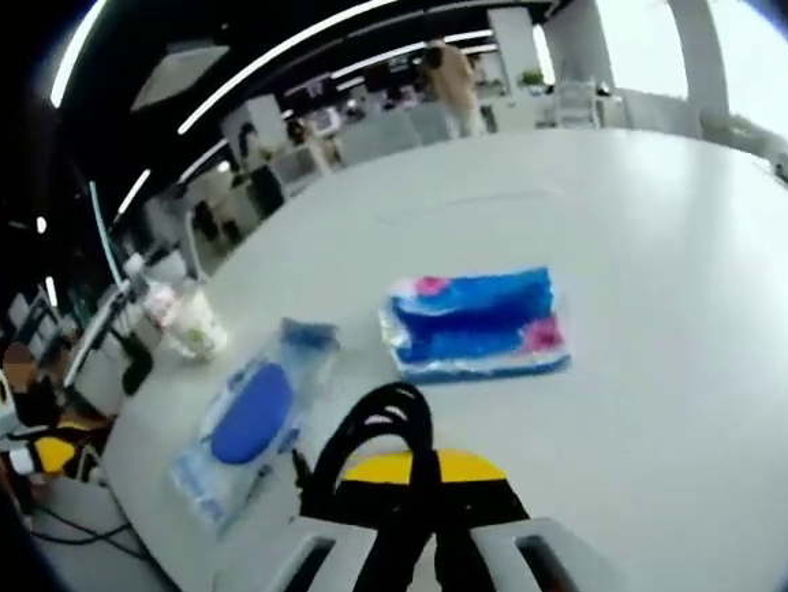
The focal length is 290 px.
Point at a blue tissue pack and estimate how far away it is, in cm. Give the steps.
Pixel: (470, 327)
Edges: (382, 333), (558, 319)
Size in pixels = sqrt((558 - 382)^2 + (333 - 319)^2) = 177 px
Real size ≈ 13.3 cm
Distance = focal length * real size / size in pixels = 290 * 13.3 / 177 = 21.8 cm
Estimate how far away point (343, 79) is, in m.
2.363
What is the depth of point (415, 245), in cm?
35.0
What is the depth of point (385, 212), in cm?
46.8
